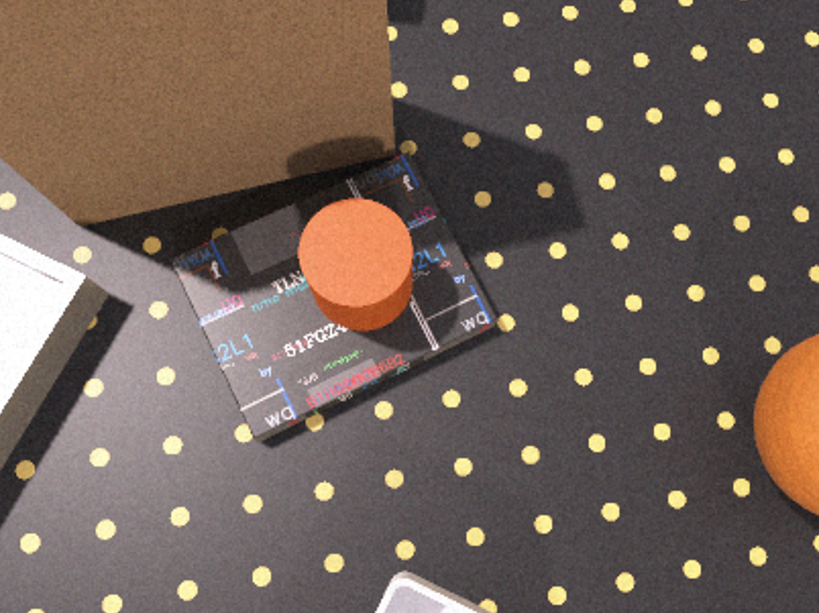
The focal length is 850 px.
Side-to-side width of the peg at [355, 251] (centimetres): 3.1
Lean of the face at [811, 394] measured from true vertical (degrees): 39
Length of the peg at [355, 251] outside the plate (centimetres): 3.1
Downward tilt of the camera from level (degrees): 76
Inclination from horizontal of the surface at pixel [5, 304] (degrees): 0
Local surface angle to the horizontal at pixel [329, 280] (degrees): 0
